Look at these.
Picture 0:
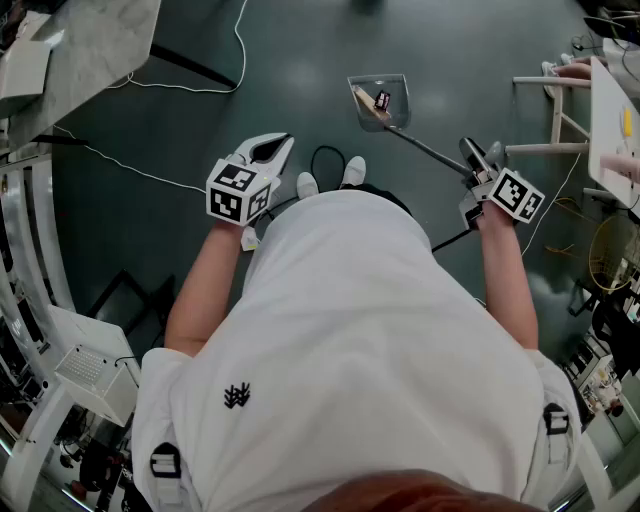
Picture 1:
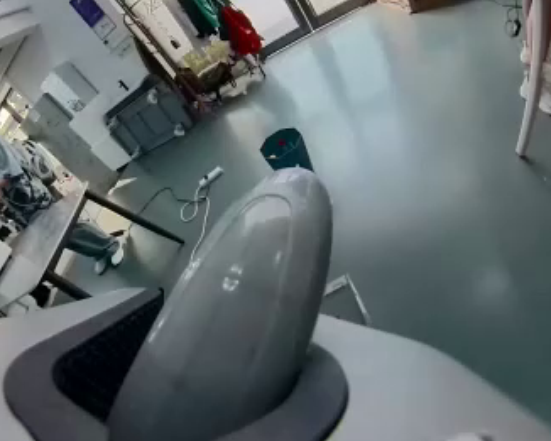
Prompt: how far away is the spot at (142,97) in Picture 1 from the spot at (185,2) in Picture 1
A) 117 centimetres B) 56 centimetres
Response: A

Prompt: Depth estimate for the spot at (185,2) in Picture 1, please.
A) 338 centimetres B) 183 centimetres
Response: B

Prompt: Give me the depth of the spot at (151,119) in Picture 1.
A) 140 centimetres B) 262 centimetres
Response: B

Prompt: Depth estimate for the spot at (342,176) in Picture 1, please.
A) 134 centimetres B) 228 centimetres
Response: A

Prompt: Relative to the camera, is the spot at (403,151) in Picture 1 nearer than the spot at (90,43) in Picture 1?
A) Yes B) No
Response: A

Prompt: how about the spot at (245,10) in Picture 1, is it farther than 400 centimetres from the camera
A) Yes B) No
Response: B

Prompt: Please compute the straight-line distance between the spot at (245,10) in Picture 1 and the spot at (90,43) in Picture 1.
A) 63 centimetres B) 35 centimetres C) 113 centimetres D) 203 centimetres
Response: D

